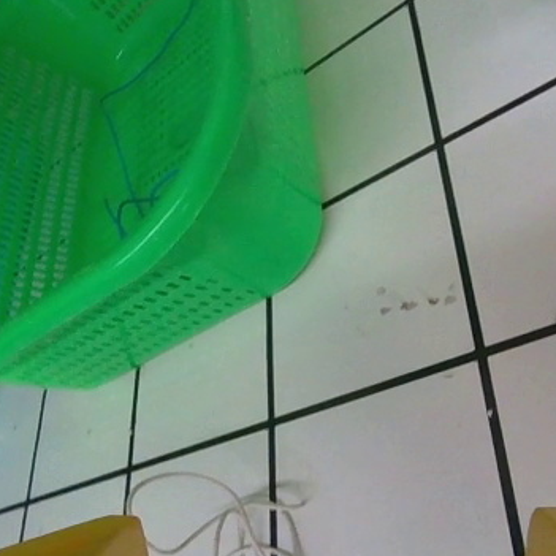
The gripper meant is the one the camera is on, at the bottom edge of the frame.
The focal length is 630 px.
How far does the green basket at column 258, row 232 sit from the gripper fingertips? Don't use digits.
one hundred seventy-eight millimetres
